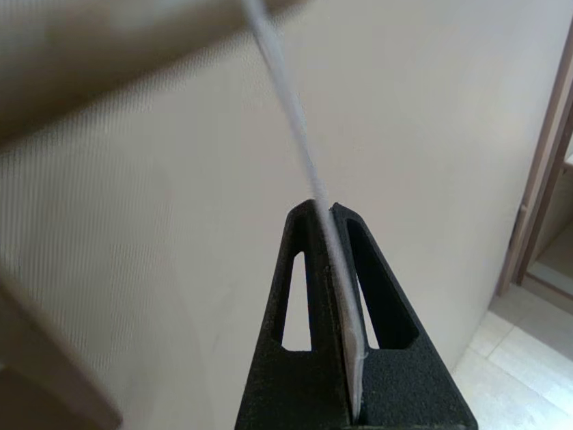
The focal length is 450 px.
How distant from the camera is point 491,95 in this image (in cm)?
63.8

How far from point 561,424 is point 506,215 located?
0.47 meters

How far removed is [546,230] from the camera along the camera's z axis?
43.73 inches

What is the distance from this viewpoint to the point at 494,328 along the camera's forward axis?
3.673 ft

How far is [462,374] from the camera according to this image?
3.433 ft

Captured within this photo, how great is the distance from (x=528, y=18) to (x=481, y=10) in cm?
16.5

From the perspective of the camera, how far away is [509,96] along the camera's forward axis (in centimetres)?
69.7

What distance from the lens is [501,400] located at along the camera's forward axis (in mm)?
993

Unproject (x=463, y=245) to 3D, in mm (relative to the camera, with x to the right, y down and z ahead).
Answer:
(319, 55, 804)

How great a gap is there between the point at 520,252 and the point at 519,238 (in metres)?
0.06

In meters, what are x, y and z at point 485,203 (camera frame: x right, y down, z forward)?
(0.360, -0.022, 0.809)

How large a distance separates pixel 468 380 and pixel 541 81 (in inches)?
26.40

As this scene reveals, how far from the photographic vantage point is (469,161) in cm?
67.4

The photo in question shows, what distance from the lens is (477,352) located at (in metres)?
1.08

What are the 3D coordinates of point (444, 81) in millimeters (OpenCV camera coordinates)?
(179, -152, 511)

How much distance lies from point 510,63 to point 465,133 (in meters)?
0.13

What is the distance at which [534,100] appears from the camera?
0.80 m
